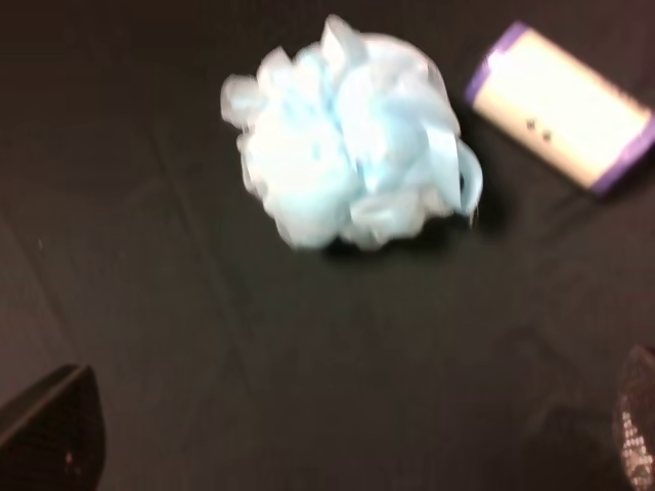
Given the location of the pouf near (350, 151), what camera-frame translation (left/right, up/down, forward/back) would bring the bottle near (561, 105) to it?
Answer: Left 13.6 cm, down 3.4 cm, back 3.7 cm.
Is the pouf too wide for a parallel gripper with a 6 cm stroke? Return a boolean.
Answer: True
